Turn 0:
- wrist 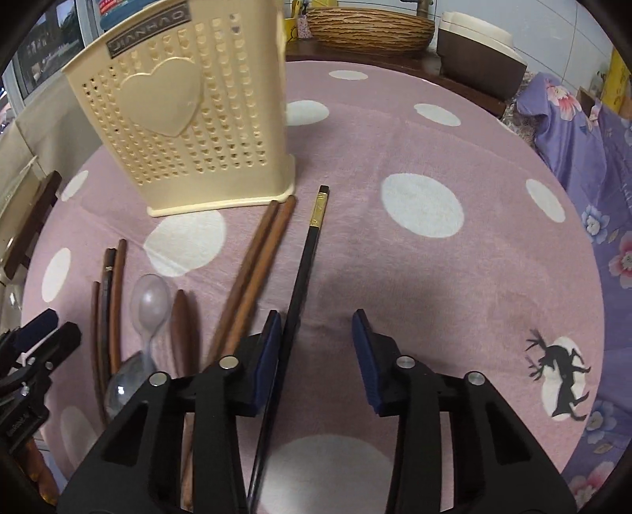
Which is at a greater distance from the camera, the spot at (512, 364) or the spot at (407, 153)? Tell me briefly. The spot at (407, 153), I'd say.
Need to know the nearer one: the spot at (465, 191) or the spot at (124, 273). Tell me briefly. The spot at (124, 273), I think.
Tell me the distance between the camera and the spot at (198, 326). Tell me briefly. Depth: 12.7 centimetres.
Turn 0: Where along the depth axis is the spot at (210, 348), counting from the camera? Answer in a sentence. It's about 11.4 centimetres away.
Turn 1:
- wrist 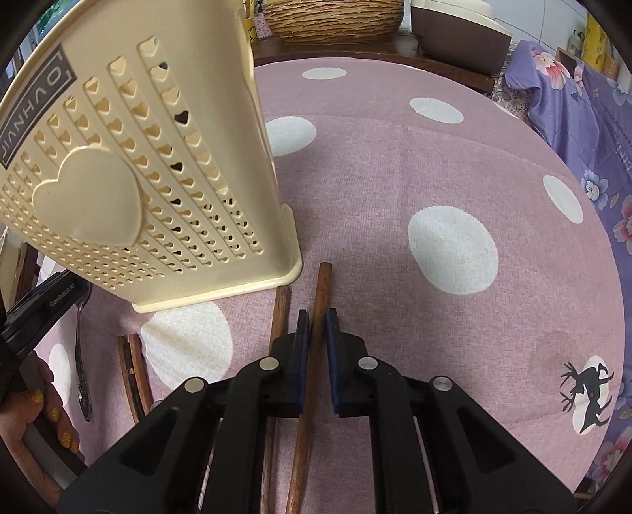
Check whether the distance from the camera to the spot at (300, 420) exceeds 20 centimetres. no
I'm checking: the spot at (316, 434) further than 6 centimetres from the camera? yes
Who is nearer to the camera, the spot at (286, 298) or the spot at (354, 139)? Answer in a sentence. That would be the spot at (286, 298).
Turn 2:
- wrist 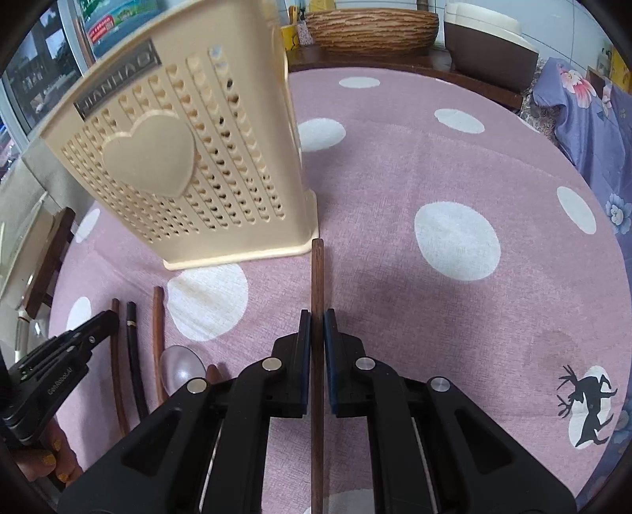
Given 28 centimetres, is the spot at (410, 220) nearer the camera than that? yes
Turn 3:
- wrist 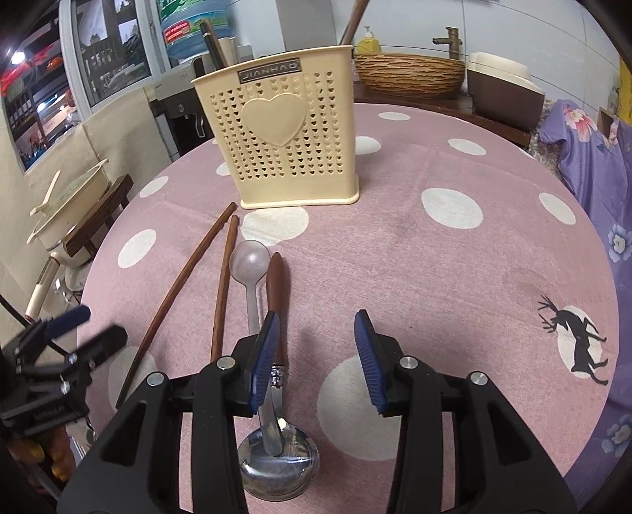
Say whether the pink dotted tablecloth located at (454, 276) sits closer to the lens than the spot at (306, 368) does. no
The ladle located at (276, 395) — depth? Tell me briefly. 12.6 centimetres, roughly.
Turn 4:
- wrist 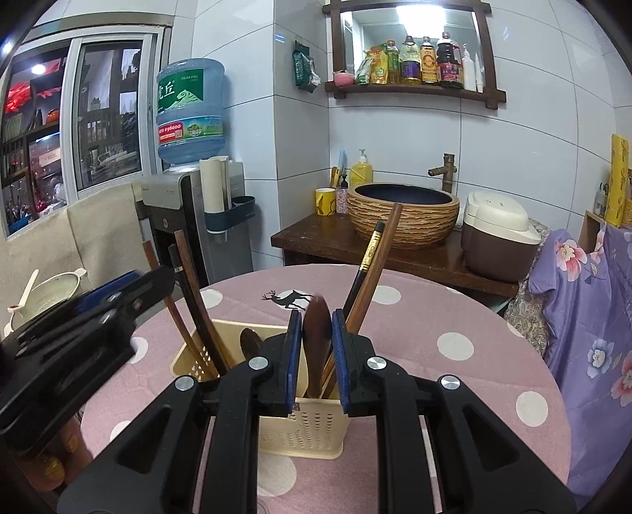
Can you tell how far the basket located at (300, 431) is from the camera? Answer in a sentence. The camera is 16.4 centimetres from the basket located at (300, 431).
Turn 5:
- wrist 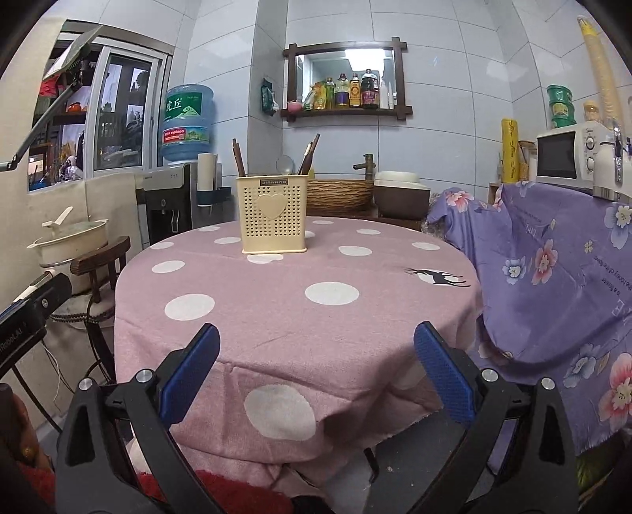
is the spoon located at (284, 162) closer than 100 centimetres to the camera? no
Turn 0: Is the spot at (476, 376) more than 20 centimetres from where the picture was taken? no
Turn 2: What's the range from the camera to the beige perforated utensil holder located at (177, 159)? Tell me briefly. Estimated at 9.1 centimetres.
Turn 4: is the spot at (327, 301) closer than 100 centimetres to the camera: yes
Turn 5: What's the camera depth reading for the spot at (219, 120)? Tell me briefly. Roughly 104.9 centimetres.
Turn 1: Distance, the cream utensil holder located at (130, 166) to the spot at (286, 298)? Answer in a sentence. I get 10.3 centimetres.
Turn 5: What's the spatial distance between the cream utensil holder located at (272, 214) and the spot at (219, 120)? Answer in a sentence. It's about 94.8 centimetres.
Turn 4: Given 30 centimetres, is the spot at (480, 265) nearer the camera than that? no
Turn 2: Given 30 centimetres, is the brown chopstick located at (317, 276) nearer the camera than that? yes
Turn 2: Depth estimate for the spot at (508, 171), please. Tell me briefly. Close to 18.0 centimetres.
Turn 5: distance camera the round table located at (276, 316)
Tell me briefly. 26.3 centimetres from the camera.
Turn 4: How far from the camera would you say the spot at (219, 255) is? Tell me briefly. 83.0 centimetres.
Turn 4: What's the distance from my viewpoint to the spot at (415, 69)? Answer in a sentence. It's about 66.2 centimetres away.
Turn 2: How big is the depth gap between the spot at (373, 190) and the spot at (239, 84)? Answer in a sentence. It's 11.8 centimetres deeper.
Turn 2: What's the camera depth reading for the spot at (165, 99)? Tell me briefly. 6.5 centimetres or so.
